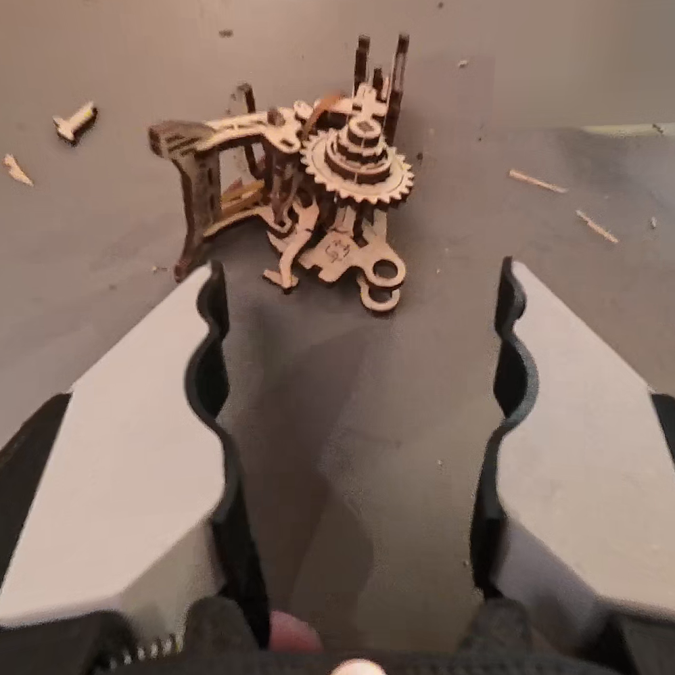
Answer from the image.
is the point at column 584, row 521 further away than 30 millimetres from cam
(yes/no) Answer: yes
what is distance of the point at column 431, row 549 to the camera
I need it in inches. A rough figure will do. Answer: approximately 6 inches
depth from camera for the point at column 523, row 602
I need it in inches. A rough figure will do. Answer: approximately 3 inches
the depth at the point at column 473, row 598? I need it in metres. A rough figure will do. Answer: approximately 0.16 metres
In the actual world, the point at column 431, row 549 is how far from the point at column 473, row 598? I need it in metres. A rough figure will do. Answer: approximately 0.02 metres
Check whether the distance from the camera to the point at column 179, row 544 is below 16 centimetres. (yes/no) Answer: yes
